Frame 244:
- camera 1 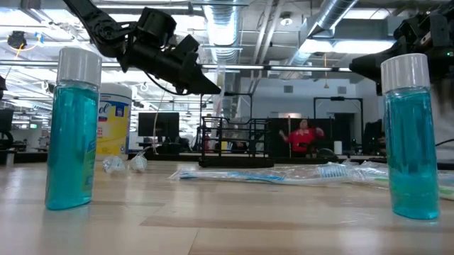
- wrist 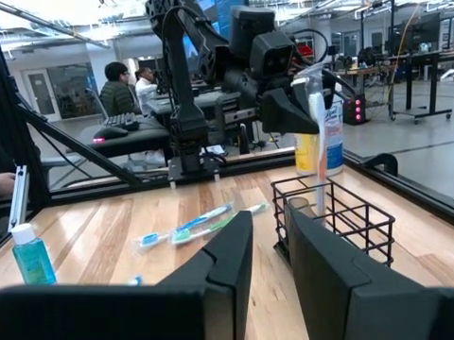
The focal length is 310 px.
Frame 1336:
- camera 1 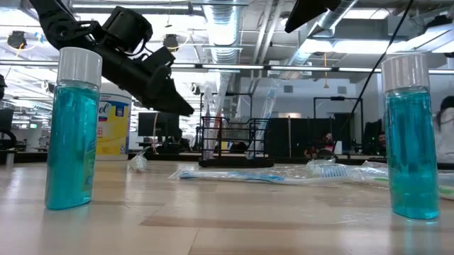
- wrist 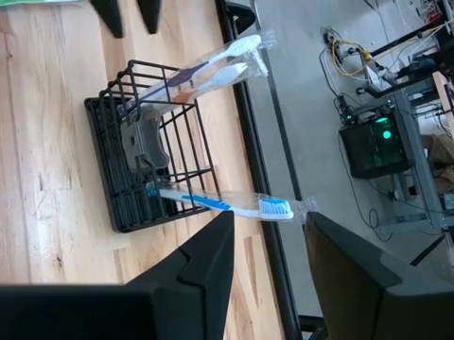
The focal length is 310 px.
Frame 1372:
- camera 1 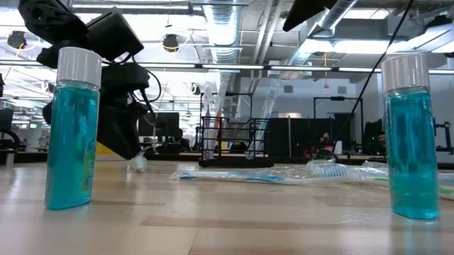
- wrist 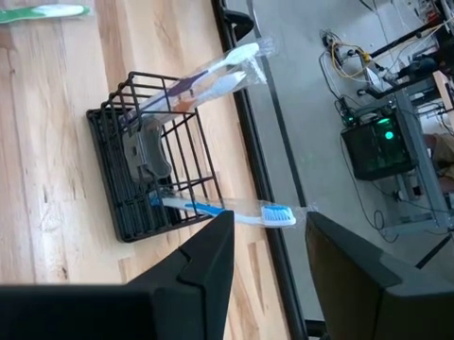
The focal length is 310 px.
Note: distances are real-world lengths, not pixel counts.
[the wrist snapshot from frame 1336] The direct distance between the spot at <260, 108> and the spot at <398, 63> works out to 234.3 cm.
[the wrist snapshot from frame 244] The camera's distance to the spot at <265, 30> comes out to 43.0 cm.
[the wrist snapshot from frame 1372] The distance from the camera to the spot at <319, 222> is 9.3 cm.
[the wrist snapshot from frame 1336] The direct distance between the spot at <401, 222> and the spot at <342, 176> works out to 93.9 cm.
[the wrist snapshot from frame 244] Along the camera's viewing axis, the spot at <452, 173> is 264.5 cm out.
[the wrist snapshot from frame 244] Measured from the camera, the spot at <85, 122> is 485.1 cm away.
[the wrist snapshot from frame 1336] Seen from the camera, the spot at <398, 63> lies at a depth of 343.3 cm.
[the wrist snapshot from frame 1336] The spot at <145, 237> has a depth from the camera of 36.5 cm.
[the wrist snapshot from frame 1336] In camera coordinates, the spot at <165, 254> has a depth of 37.7 cm.
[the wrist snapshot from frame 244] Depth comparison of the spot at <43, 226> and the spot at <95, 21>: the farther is the spot at <95, 21>.
